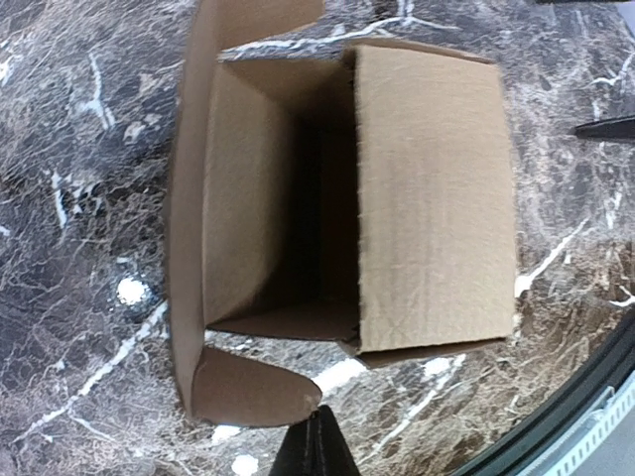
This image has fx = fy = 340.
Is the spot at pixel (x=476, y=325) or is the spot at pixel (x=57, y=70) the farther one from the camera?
spot at pixel (x=57, y=70)
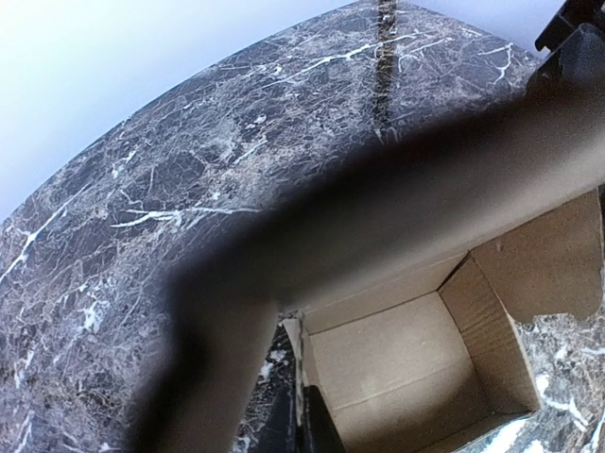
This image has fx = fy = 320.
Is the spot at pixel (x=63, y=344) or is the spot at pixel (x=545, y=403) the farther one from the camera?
spot at pixel (x=63, y=344)
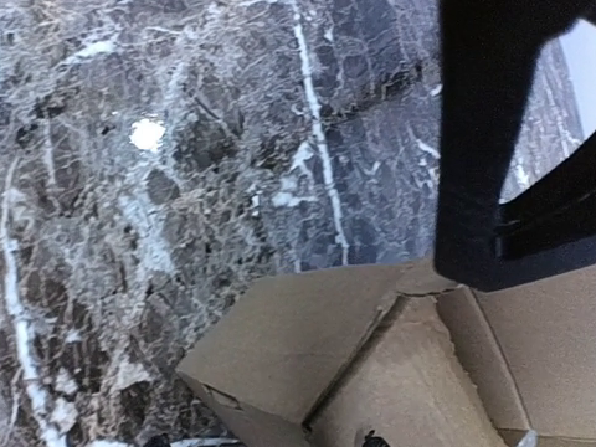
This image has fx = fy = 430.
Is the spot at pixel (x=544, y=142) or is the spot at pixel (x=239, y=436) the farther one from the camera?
spot at pixel (x=544, y=142)
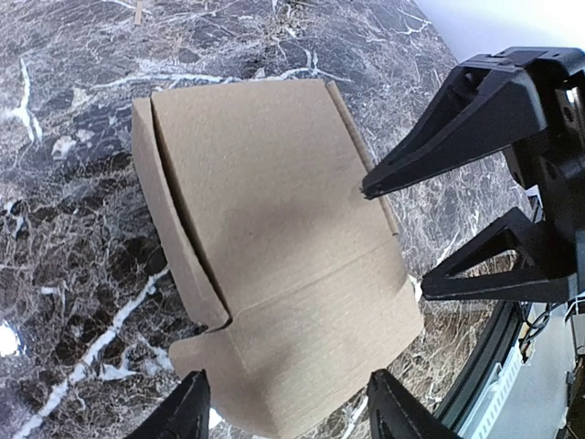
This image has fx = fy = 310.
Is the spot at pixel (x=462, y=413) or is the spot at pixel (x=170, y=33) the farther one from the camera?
spot at pixel (x=462, y=413)
